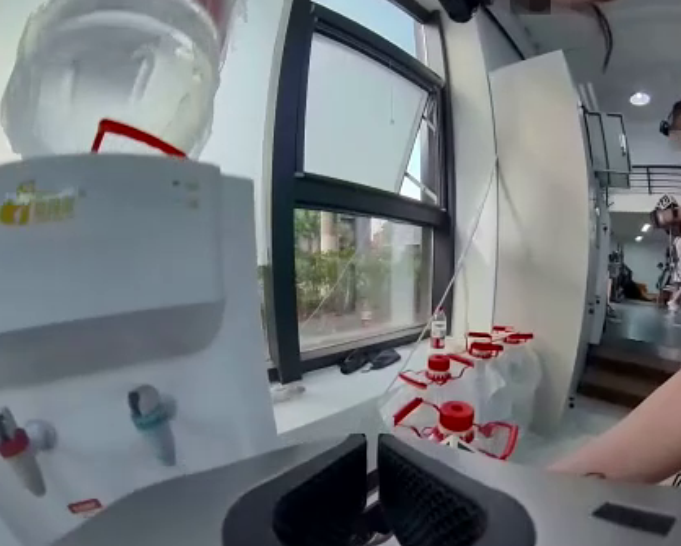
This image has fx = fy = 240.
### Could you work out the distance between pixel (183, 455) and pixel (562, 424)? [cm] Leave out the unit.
150.5

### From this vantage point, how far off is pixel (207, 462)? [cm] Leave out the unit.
17.2

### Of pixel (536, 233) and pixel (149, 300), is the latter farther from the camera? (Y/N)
N

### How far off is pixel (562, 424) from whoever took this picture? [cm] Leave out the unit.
78.2

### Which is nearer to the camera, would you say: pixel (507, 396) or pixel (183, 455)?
pixel (183, 455)

